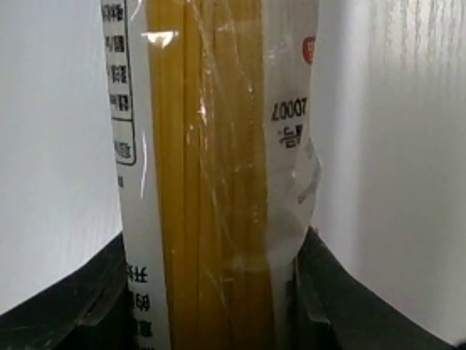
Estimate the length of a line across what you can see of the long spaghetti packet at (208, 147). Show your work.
Real size ≈ 3.1 cm
Endpoints: (114, 150), (309, 145)
Size in pixels = sqrt((309 - 114)^2 + (150 - 145)^2) = 195 px
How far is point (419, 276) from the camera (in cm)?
25.0
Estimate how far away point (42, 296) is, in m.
0.096
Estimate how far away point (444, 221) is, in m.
0.246
